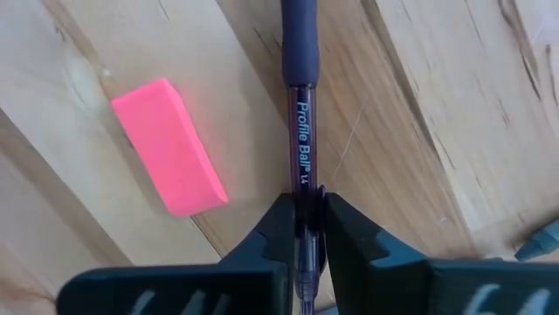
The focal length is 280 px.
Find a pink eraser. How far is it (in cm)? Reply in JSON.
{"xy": [150, 109], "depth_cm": 8.6}
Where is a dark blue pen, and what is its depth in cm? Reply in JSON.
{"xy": [301, 56], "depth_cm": 7.6}
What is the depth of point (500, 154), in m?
0.096
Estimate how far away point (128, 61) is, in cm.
8.4
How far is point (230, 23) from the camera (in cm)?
8.1
